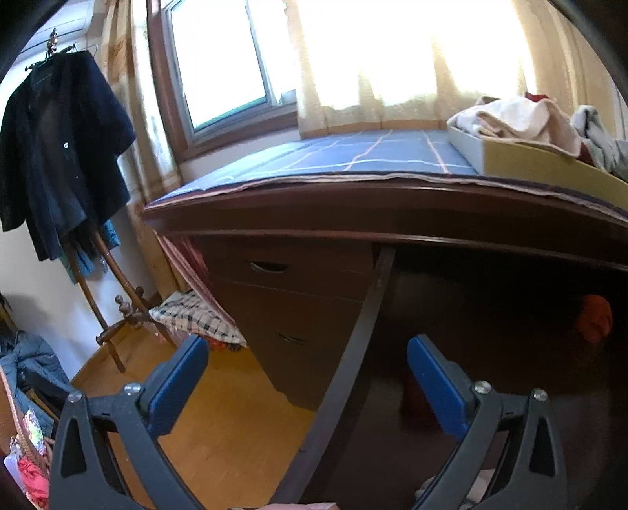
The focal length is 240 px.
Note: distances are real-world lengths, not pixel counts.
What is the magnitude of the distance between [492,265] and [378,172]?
24.5cm

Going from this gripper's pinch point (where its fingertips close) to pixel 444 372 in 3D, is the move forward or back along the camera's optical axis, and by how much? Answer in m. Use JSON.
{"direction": "back", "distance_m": 0.057}

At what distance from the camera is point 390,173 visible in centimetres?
16.3

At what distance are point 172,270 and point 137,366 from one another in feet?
2.014

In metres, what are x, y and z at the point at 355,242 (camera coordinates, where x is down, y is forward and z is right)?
(-0.027, 0.252, 0.051)

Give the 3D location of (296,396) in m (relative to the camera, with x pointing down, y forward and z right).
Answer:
(0.379, 0.640, -0.032)

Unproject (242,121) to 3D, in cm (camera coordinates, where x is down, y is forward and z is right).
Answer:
(-62.8, 86.2, -27.9)

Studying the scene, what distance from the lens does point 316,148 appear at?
0.391 metres

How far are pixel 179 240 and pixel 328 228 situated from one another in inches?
13.29

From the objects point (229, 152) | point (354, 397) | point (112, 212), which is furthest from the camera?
point (229, 152)

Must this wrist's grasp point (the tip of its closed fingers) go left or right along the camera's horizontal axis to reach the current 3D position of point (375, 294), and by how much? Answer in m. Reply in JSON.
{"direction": "right", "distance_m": 0.050}

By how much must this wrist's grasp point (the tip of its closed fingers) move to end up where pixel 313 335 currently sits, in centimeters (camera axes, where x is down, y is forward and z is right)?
(7.8, 26.0, 1.1)

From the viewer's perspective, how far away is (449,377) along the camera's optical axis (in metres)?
0.069

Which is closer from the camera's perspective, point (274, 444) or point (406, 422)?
point (406, 422)

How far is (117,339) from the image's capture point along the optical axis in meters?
1.135

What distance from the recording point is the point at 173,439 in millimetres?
640

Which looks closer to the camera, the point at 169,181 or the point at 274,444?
the point at 274,444

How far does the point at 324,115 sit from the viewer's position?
0.663 m

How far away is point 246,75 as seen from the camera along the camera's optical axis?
0.757 m

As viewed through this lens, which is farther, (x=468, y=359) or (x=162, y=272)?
(x=162, y=272)

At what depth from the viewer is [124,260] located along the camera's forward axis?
114.3 cm

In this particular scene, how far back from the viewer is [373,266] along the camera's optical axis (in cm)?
26.1

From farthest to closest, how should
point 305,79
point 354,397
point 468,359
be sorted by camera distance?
point 305,79
point 468,359
point 354,397

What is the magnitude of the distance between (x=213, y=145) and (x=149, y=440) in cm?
116.1

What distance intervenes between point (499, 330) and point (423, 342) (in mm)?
187

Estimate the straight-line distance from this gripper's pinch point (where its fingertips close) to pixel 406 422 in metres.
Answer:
0.116

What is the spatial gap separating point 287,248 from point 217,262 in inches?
6.09
